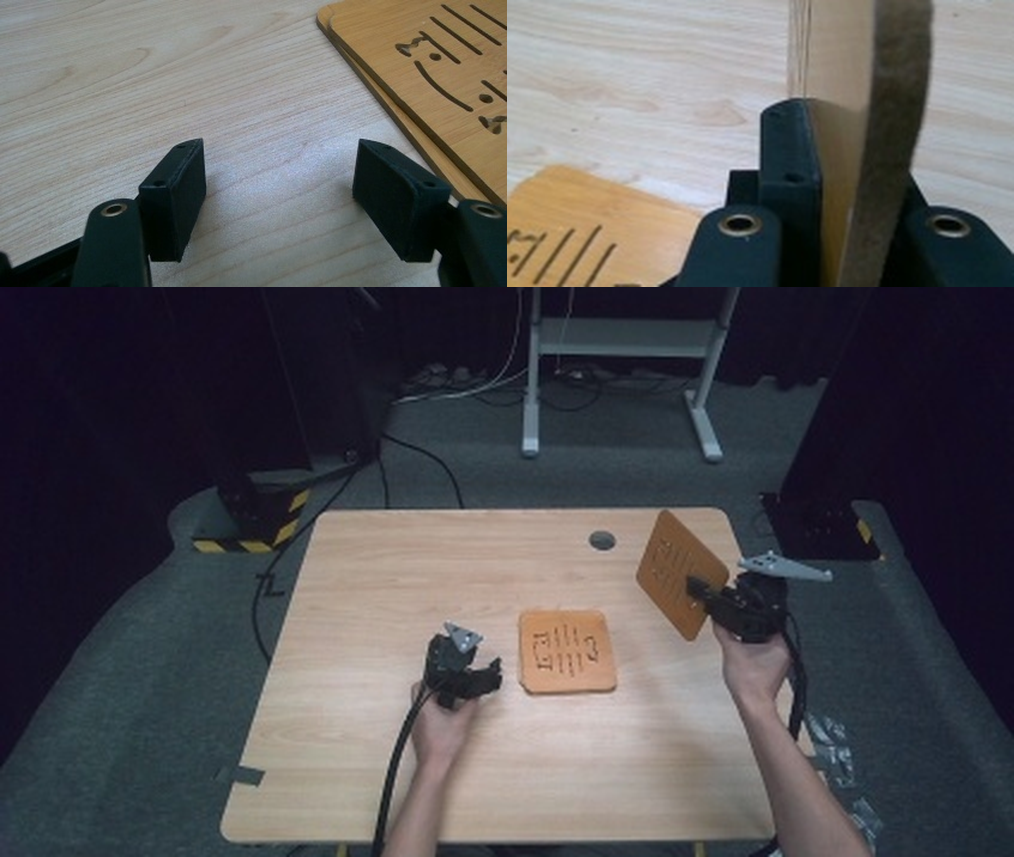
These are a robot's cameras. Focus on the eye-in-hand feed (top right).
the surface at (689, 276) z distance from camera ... 6.6 cm.
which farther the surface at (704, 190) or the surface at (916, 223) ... The surface at (704, 190).
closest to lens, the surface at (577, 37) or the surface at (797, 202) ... The surface at (797, 202).
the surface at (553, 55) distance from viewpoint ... 43.5 cm.
